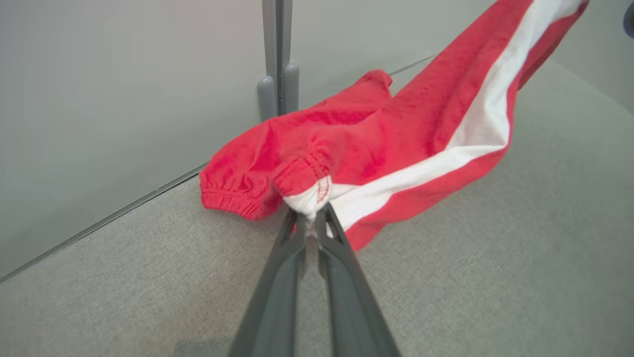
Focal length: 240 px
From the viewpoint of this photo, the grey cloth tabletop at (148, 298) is 20 cm away.
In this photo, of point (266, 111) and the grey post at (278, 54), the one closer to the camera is the grey post at (278, 54).
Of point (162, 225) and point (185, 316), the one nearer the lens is point (185, 316).
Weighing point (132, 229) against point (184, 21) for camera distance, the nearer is point (132, 229).
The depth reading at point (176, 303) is 19 cm.
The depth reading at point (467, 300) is 21 cm.
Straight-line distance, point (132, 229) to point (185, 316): 10 cm.
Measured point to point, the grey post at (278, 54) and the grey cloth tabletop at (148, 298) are 44 cm apart.
